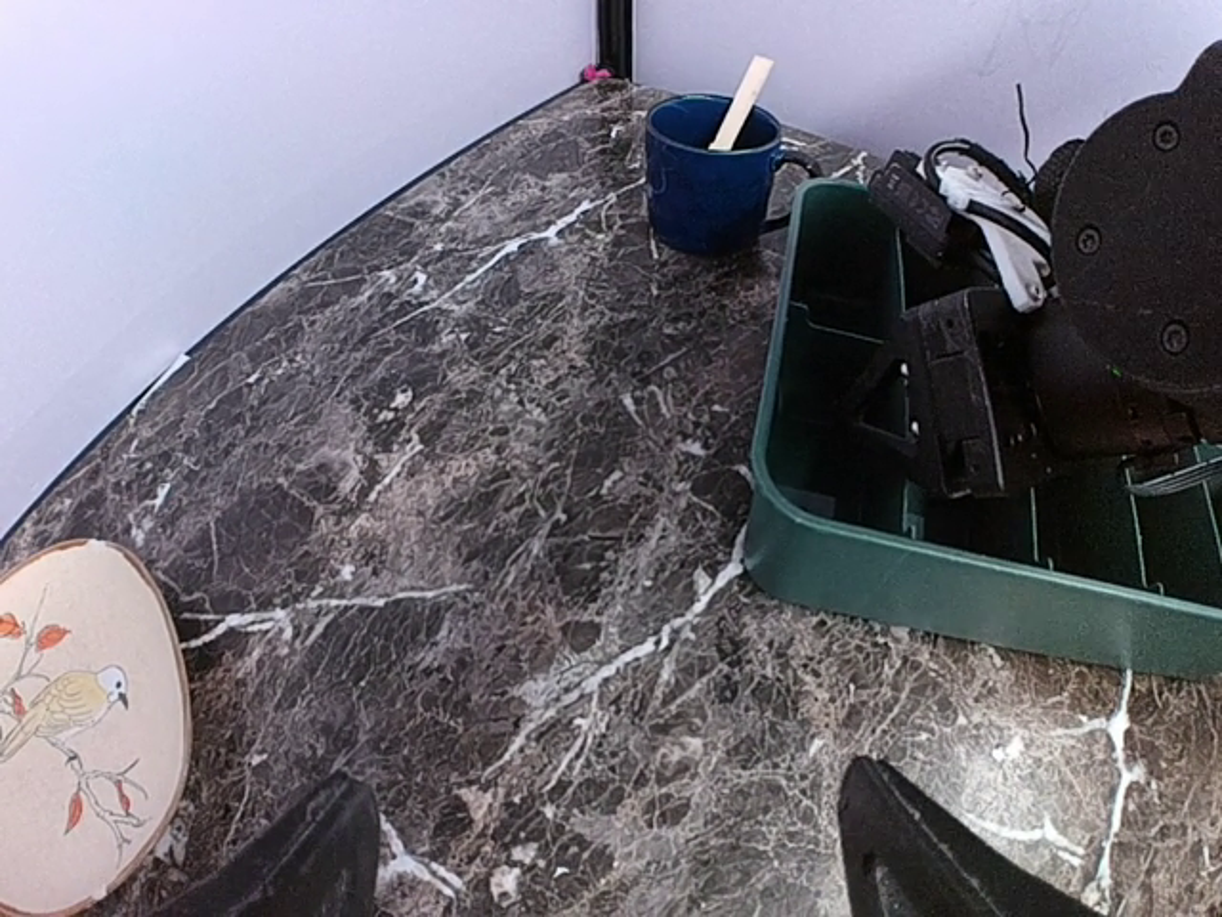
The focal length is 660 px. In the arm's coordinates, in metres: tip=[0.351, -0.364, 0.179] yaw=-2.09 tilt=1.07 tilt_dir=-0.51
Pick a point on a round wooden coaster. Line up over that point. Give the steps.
Round wooden coaster: at (96, 705)
Spot straight below the gripper: (616, 856)
Gap right in the image ≈ -0.254 m
Gap up in the image ≈ 0.040 m
Image right, in the arm's axes = (cos(yaw), sin(yaw)) = (cos(-2.09), sin(-2.09)) = (-0.496, -0.868)
Image up, in the arm's axes = (-sin(yaw), cos(yaw)) = (0.868, -0.496)
Move = gap right * image right + gap up * image up = -0.254 * (-0.496, -0.868) + 0.040 * (0.868, -0.496) = (0.161, 0.201) m
Goal = tip + move = (0.351, -0.364) + (0.161, 0.201) = (0.512, -0.163) m
Length of the move = sqrt(0.161^2 + 0.201^2) = 0.258 m
Lined up before moving (within 0.02 m)? 0.258 >= 0.02, so no
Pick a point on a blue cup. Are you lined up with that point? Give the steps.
Blue cup: at (711, 195)
Spot straight below the gripper: (616, 856)
Gap right in the image ≈ 0.069 m
Gap up in the image ≈ 0.351 m
Image right, in the arm's axes = (cos(yaw), sin(yaw)) = (cos(-2.09), sin(-2.09)) = (-0.496, -0.868)
Image up, in the arm's axes = (-sin(yaw), cos(yaw)) = (0.868, -0.496)
Move = gap right * image right + gap up * image up = 0.069 * (-0.496, -0.868) + 0.351 * (0.868, -0.496) = (0.270, -0.234) m
Goal = tip + move = (0.351, -0.364) + (0.270, -0.234) = (0.621, -0.598) m
Length of the move = sqrt(0.270^2 + (-0.234)^2) = 0.357 m
Lined up (within 0.02 m)? 0.357 >= 0.02, so no
